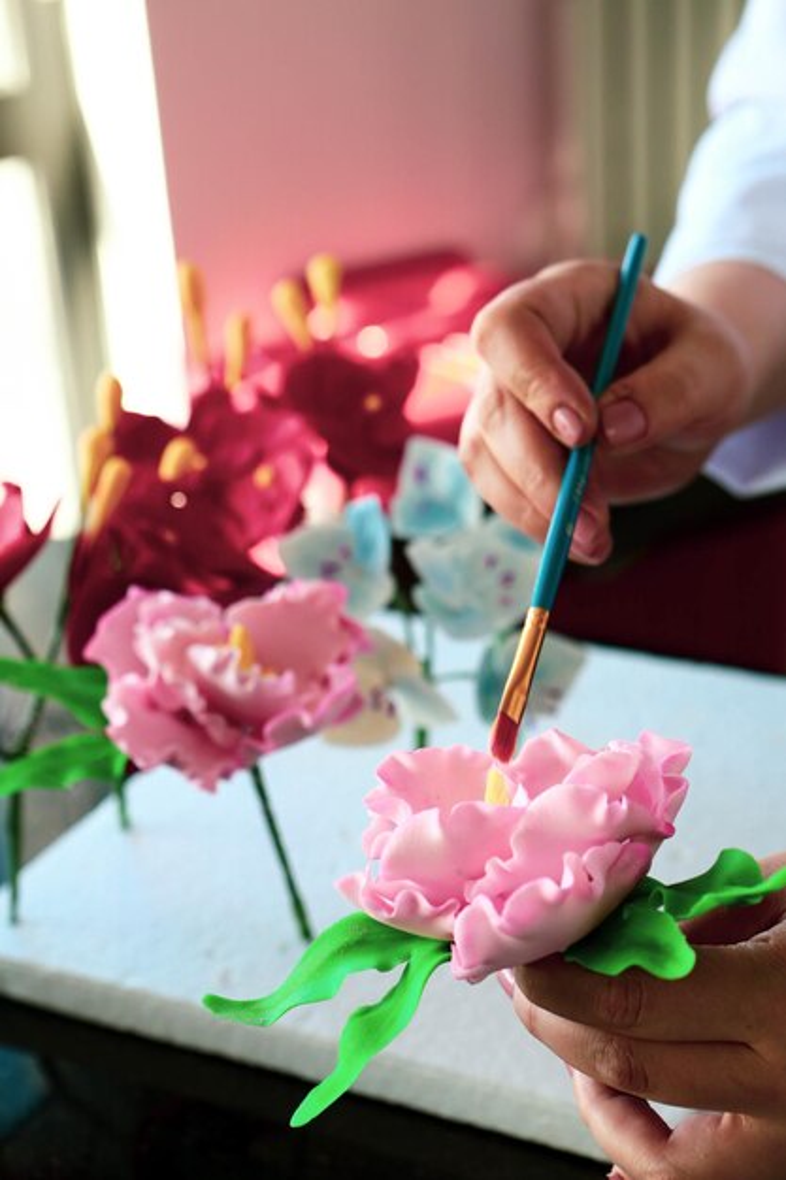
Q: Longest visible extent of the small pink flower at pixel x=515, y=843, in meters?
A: 0.086 metres
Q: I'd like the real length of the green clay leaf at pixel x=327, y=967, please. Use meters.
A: 0.061 metres
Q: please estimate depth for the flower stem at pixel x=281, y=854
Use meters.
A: 0.825 metres
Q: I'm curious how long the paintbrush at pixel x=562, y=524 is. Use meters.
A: 0.162 metres
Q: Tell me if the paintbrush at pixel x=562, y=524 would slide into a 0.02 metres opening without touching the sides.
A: Yes
